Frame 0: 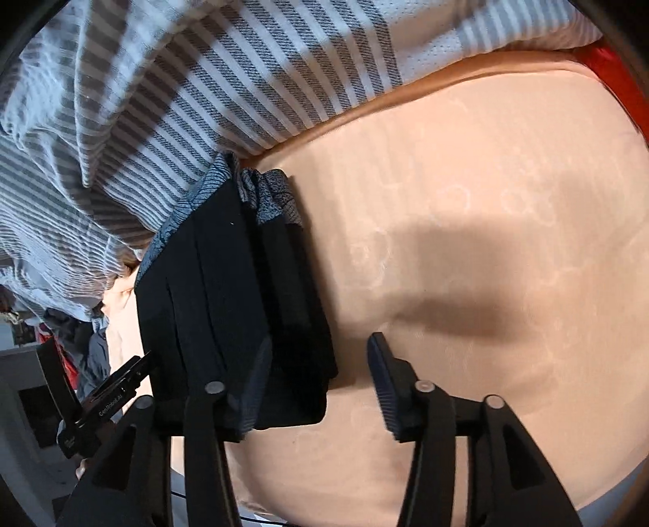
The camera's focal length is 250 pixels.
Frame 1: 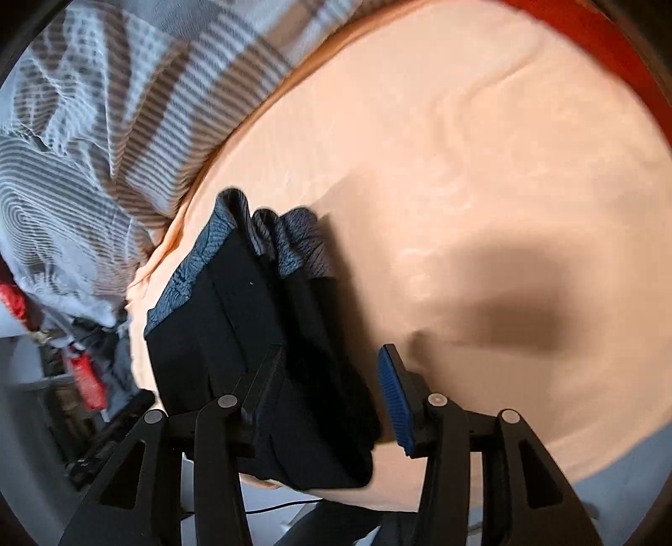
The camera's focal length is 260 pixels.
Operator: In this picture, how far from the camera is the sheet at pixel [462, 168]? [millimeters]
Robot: About 130 mm.
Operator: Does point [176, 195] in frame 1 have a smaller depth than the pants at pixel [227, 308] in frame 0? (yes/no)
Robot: No.
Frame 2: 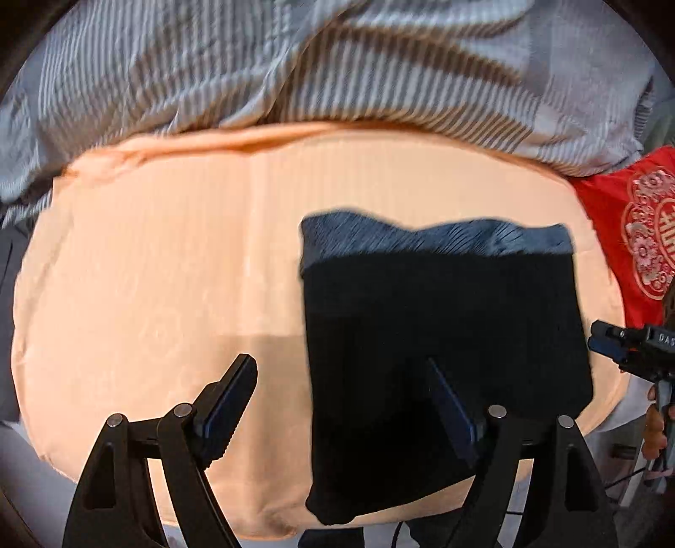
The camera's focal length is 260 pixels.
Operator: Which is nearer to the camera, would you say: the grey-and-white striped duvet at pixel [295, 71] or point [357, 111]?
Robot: The grey-and-white striped duvet at pixel [295, 71].
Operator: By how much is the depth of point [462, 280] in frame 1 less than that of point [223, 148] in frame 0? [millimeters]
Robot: 38 mm.
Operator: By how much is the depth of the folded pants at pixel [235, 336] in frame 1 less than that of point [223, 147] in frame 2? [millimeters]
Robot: 119 mm.
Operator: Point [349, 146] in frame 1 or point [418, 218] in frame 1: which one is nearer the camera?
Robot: Point [418, 218] in frame 1.
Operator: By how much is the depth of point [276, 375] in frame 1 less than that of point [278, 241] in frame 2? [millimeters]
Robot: 151 mm.
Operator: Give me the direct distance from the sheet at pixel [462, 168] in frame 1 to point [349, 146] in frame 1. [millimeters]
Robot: About 89 mm.
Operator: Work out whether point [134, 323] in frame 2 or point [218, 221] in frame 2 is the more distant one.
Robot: Point [218, 221] in frame 2.
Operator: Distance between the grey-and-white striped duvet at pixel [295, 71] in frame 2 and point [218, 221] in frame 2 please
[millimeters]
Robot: About 195 mm.
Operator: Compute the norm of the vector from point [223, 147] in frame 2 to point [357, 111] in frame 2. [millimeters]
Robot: About 169 mm.
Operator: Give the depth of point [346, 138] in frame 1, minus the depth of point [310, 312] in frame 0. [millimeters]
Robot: 36 mm.
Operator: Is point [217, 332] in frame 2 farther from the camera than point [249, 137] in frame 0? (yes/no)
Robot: Yes.
